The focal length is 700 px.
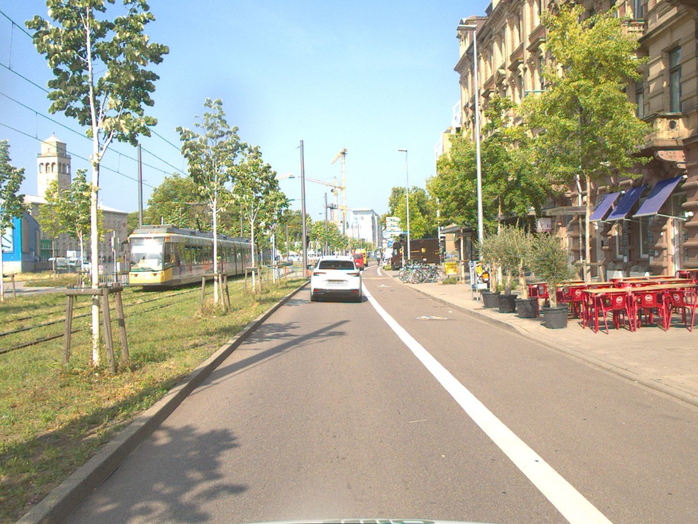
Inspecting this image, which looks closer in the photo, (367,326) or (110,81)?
(110,81)

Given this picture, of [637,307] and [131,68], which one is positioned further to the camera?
[637,307]

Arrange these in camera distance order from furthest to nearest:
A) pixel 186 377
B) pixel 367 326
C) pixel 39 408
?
pixel 367 326 → pixel 186 377 → pixel 39 408

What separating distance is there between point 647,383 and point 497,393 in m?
2.01

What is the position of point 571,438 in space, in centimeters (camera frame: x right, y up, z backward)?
(192, -145, -611)

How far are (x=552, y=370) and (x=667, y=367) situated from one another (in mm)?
1480

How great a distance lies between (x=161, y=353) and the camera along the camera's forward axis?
33.6 ft

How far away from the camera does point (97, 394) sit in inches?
296

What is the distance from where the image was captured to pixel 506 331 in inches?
604

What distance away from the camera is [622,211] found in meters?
26.4

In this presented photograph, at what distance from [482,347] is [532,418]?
5460mm

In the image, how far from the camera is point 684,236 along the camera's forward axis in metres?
23.8

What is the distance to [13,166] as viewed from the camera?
28.2 meters

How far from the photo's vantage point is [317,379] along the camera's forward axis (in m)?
8.96

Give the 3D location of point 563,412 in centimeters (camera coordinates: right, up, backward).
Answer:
(214, -143, -706)

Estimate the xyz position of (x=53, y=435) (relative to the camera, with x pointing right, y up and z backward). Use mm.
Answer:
(-2533, -1416, -6011)

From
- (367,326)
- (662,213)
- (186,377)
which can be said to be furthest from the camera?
(662,213)

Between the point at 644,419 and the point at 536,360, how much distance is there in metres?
3.86

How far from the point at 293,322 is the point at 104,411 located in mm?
10429

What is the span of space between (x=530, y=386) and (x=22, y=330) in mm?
12566

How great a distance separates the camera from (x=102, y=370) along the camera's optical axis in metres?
8.54

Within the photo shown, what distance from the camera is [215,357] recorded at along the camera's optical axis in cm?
1014
